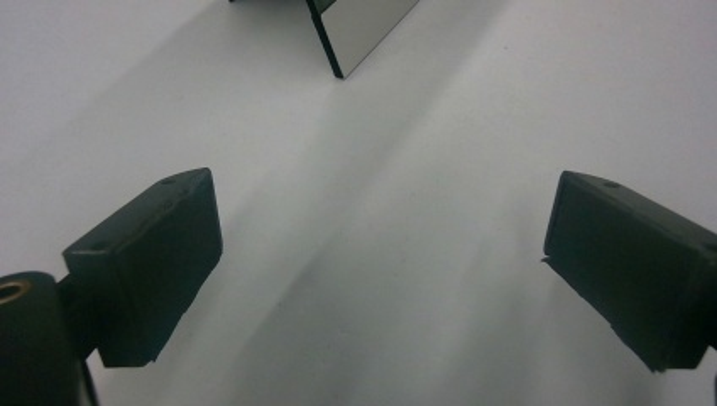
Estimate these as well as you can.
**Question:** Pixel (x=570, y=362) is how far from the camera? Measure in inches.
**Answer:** The depth is 3.8 inches.

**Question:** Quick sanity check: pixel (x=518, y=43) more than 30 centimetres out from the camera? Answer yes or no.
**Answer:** No.

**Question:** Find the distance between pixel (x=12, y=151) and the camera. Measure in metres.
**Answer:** 0.160 metres or so.

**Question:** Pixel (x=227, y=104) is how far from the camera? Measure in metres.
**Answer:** Depth: 0.161 metres.

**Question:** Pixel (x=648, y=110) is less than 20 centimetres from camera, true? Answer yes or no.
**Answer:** Yes.

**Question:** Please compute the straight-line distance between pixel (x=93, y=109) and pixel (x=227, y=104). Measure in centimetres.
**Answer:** Somewhere around 6.5 centimetres.

